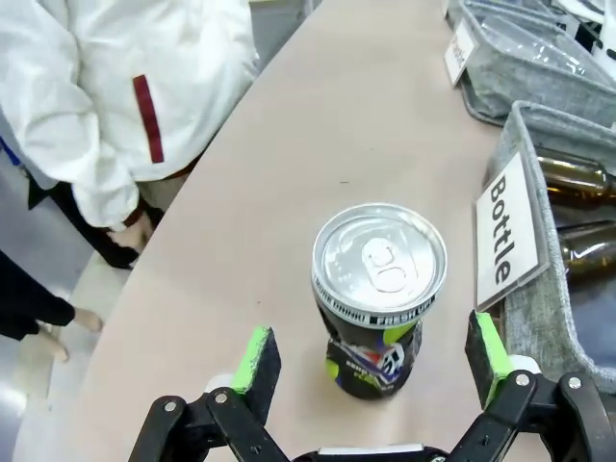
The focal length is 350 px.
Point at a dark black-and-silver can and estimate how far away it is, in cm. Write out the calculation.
Position in the image: (379, 255)
Opposite edges: (312, 277), (422, 317)
Size in pixels = √((422 - 312)² + (317 - 277)²) = 117 px
Real size ≈ 4.5 cm
Distance from the camera = focal length × real size / size in pixels = 350 × 4.5 / 117 = 13.5 cm
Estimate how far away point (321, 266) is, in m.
0.134
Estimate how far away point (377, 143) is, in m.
0.371
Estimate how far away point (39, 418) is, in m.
0.979
